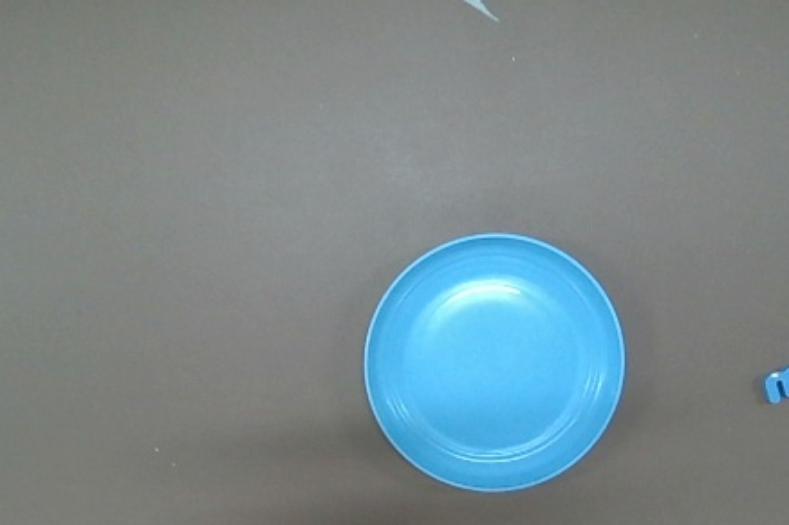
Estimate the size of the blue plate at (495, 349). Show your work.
Real span ≈ 19.5 cm
Edges: (365, 362), (623, 362)
Apparent span = 623 - 365 = 258 px
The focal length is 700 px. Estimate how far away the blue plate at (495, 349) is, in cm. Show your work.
Depth = focal length * real span / apparent span = 700 * 19.5 / 258 = 52.9 cm
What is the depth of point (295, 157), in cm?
53.8
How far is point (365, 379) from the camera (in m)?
0.558
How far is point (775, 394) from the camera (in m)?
0.552
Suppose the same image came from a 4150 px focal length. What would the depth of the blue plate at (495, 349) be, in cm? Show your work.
Depth = focal length * real span / apparent span = 4150 * 19.5 / 258 = 313.7 cm
